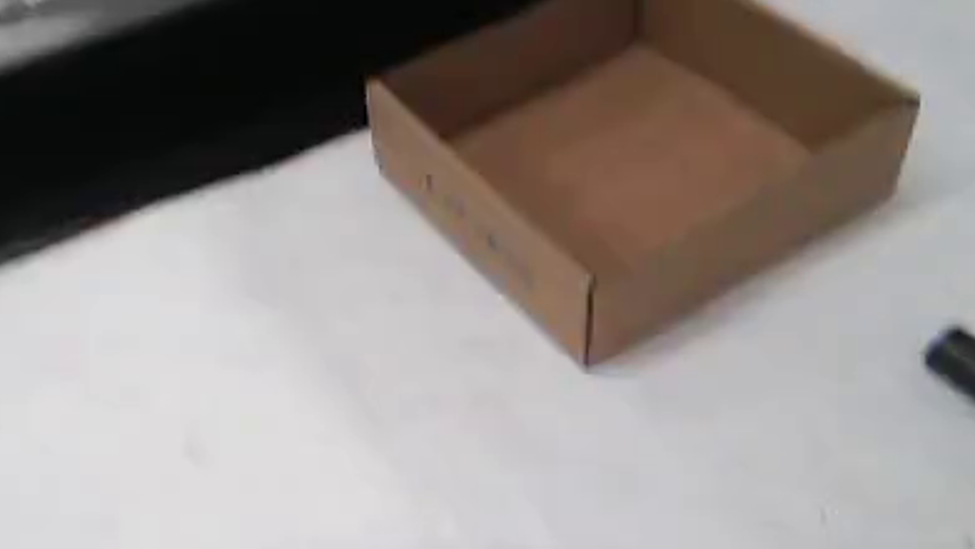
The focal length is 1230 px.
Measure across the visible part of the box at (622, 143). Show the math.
Real size ~ 15.9 cm
Edge pixels: (454, 242), (809, 34)
Apparent size = sqrt((809 - 454)**2 + (242 - 34)**2) = 411 px
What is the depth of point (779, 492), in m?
0.423
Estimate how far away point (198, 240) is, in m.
0.542
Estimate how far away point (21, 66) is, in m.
0.557
